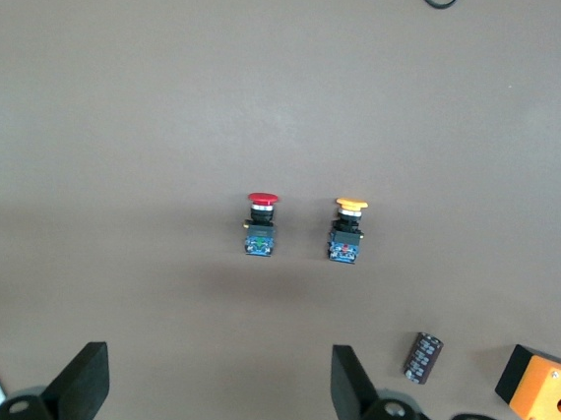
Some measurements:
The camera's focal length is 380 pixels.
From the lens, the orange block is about 46.5cm away.
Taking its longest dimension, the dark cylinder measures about 6.5cm.
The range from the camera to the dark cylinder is 49.6cm.
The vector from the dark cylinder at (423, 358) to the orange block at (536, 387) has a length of 13.1cm.
